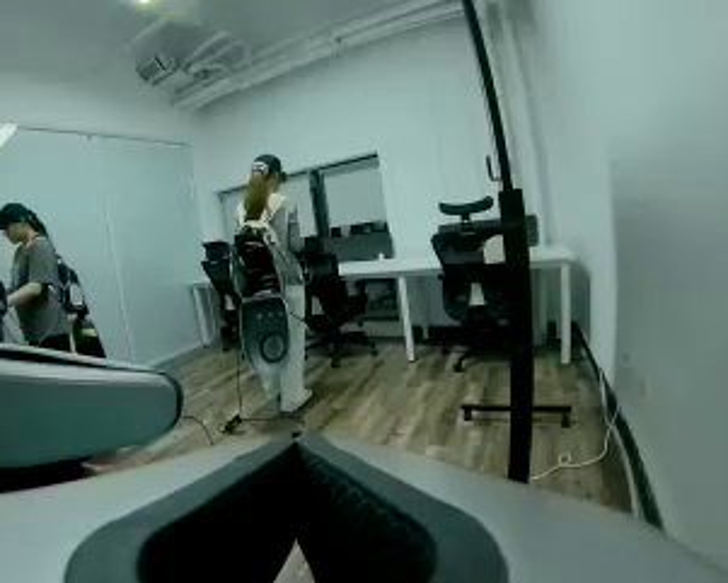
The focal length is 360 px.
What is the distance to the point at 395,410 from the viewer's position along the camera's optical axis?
2.23m

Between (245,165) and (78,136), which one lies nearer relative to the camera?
(78,136)

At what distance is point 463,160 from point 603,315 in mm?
1721

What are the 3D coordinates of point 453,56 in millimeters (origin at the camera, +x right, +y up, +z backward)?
(868, 2057, -2900)

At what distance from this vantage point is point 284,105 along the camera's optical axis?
351.2cm

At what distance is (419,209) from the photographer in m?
3.29

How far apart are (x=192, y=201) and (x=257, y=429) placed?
280.2 cm

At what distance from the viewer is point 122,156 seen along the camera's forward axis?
294.5cm

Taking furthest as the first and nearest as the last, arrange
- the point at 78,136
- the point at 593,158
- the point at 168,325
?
the point at 168,325 → the point at 78,136 → the point at 593,158

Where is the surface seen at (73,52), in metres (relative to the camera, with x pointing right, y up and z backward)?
(-2.713, 2.286, -2.361)

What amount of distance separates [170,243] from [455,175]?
291.4cm

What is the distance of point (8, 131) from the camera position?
1933mm

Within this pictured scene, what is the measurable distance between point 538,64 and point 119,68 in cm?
405.7

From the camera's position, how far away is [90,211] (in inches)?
104.90

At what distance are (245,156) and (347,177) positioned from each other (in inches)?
48.72

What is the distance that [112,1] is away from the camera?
7.950 ft

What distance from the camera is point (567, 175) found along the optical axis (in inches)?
103.08

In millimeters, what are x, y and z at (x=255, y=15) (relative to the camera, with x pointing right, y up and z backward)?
(-1045, 2879, -3068)

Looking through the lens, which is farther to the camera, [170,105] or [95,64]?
[170,105]

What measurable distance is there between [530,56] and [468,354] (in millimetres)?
2502

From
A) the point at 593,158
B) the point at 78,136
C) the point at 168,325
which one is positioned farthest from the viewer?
the point at 168,325

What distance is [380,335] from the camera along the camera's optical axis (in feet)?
12.02

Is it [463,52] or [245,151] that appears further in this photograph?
[245,151]
